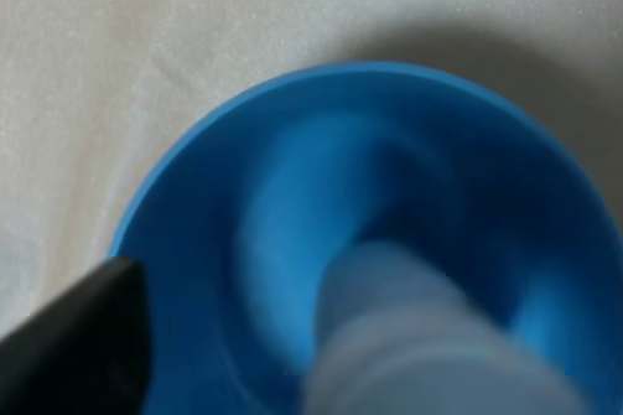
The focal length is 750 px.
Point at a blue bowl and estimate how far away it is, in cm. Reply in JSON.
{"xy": [330, 157], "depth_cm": 20.2}
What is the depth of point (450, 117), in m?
0.18
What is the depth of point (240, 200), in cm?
19.6
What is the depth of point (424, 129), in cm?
19.3
